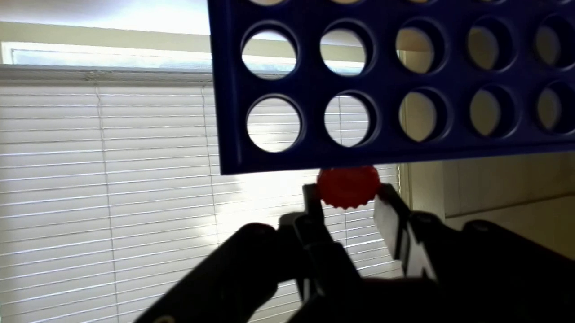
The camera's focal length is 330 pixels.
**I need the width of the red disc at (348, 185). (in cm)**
1.9

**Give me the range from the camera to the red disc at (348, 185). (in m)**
0.157

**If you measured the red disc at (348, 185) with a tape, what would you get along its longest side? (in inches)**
1.2

